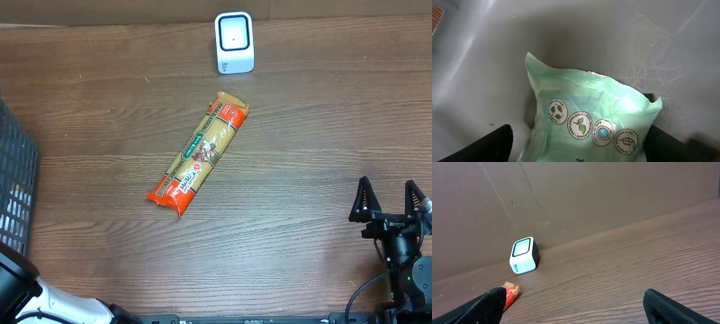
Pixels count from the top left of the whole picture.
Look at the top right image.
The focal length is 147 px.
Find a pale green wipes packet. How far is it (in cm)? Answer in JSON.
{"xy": [589, 117], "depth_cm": 8.7}
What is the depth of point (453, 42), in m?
0.112
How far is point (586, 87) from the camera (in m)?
0.089
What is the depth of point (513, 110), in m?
0.115
